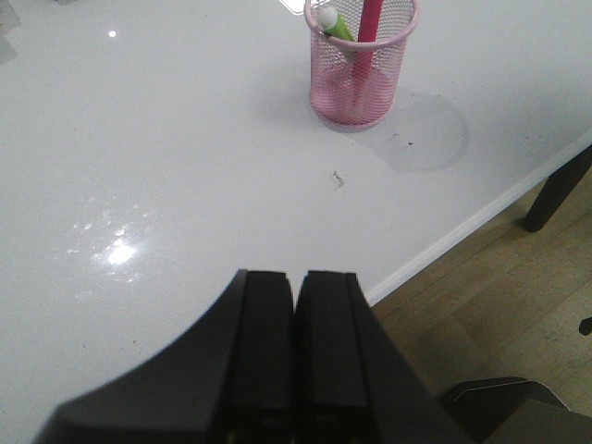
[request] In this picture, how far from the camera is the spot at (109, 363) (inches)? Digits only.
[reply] 12.6
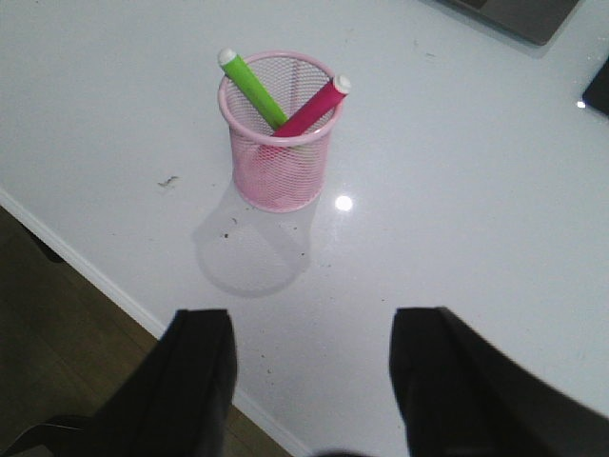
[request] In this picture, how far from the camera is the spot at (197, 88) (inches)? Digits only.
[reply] 18.4
